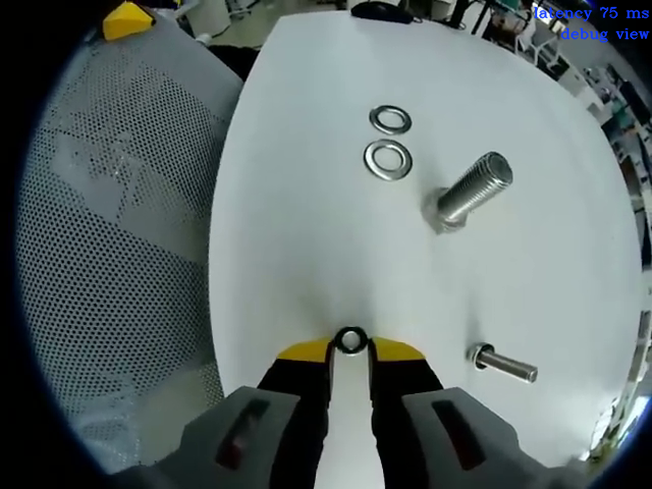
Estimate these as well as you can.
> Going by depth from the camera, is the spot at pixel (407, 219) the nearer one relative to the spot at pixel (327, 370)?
No
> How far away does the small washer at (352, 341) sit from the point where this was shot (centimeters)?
12
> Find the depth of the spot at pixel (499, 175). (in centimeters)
7
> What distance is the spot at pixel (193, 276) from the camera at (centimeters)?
15
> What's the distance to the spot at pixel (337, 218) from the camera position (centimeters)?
14
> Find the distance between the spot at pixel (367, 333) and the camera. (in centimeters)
12
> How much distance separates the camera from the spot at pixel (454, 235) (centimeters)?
14
